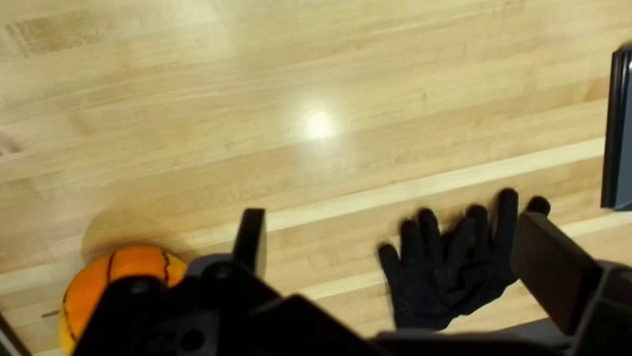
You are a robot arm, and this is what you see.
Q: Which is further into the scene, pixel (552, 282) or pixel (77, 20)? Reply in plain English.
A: Pixel (77, 20), it's more distant.
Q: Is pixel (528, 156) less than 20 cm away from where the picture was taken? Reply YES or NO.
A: NO
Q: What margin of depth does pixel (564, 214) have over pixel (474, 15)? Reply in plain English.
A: Around 16.9 cm deeper.
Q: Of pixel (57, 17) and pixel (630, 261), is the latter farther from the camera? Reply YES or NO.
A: YES
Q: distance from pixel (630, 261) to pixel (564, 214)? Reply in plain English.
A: Around 17.8 cm, point to point.
